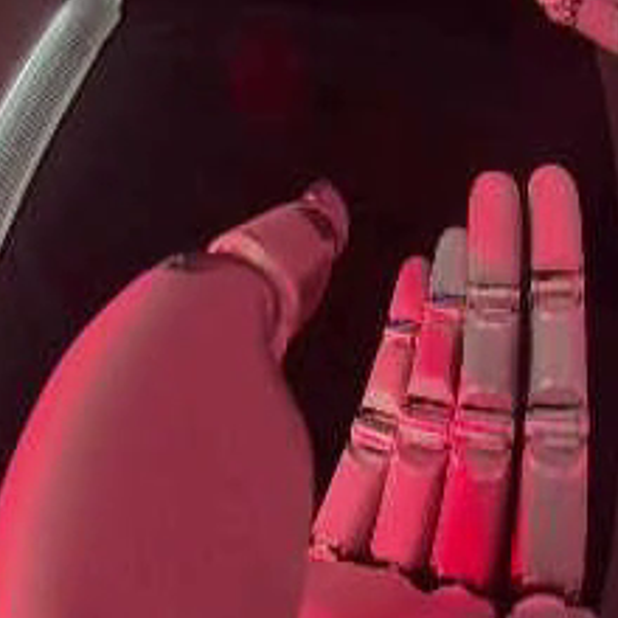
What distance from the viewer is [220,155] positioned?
847 millimetres

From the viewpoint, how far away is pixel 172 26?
1.113m

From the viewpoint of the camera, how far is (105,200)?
90.7cm

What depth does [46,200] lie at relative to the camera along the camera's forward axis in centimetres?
99.1

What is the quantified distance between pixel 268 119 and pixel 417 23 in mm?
416

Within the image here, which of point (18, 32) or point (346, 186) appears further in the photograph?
point (18, 32)

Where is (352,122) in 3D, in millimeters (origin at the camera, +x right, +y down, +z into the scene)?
(94, -320, 771)

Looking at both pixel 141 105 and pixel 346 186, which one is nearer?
pixel 346 186

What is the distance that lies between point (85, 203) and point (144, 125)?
0.797 feet

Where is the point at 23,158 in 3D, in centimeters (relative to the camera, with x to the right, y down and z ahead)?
(-95.6, -42.4, 102.2)

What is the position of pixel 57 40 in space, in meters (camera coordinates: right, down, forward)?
(-0.952, -0.846, 1.126)

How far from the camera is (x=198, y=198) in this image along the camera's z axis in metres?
0.820

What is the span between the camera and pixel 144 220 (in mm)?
844

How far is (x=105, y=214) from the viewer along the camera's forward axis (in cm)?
89.0

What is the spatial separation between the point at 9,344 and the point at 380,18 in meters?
1.205

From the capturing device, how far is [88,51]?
47.88 inches

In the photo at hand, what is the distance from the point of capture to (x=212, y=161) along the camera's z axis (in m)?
0.848

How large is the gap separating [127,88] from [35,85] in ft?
1.332

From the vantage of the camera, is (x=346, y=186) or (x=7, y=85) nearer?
(x=346, y=186)

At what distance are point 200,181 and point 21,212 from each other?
2.364 ft

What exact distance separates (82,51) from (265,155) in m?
1.029
